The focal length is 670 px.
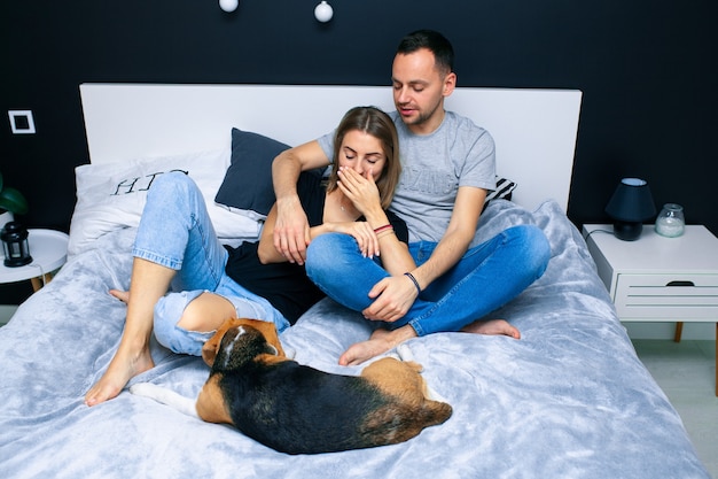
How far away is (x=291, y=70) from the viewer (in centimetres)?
271

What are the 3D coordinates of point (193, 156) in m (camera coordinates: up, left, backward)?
(0.33, 0.67, -2.70)

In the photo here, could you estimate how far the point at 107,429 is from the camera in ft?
4.69

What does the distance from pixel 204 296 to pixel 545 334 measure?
3.05 ft

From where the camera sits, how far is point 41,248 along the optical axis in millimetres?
2705

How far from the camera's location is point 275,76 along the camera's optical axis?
2.73 metres

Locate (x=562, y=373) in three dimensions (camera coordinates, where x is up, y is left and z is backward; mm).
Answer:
(-328, -498, -1634)

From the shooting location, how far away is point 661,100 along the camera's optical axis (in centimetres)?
270

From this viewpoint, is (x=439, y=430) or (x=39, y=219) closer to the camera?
(x=439, y=430)

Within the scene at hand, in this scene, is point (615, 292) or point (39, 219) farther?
point (39, 219)

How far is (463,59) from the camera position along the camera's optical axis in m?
2.66

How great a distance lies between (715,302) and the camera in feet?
8.03

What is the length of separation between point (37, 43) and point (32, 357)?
161 centimetres

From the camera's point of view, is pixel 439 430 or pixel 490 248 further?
pixel 490 248

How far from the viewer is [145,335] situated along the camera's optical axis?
168cm

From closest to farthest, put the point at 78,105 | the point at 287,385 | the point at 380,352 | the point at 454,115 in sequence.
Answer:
1. the point at 287,385
2. the point at 380,352
3. the point at 454,115
4. the point at 78,105

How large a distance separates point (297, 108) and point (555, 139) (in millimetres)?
1051

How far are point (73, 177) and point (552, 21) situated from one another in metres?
2.10

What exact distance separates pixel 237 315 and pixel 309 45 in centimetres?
134

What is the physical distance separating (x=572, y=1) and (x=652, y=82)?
46 centimetres

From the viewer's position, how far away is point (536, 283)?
2143 mm

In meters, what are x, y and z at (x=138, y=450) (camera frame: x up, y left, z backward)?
(-0.43, 0.45, -1.37)

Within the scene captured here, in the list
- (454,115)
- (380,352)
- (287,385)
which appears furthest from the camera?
(454,115)
